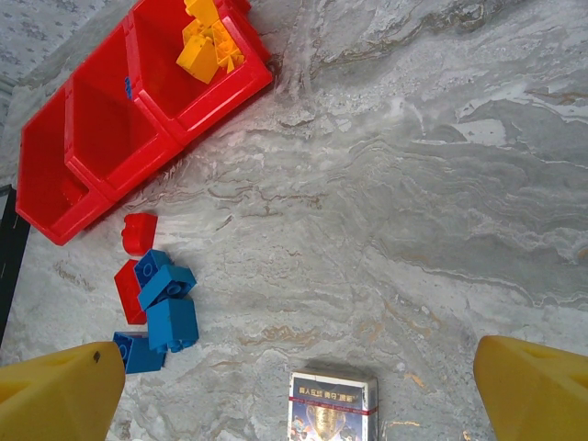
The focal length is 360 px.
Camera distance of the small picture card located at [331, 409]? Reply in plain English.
The depth of the small picture card located at [331, 409] is 9.3 inches.
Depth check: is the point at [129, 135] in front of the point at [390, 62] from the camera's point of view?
Nope
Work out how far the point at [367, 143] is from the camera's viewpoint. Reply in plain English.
The depth of the point at [367, 143] is 11.6 inches.
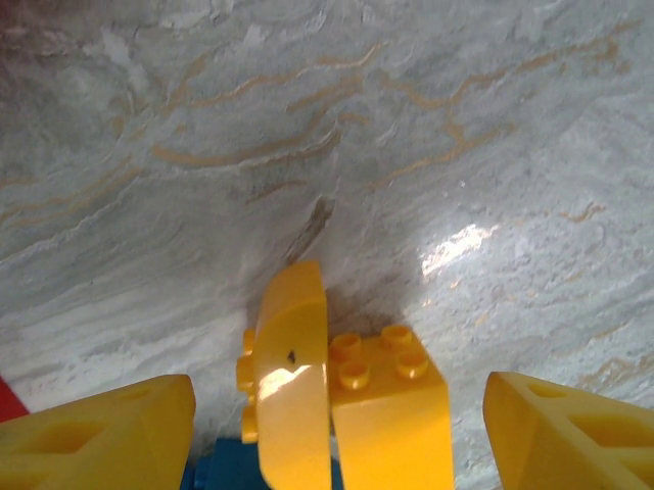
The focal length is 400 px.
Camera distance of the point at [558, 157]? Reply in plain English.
The depth of the point at [558, 157] is 4.9 inches.
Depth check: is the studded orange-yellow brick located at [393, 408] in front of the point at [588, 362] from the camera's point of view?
Yep
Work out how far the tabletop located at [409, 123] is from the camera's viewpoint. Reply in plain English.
The depth of the tabletop located at [409, 123] is 4.6 inches.
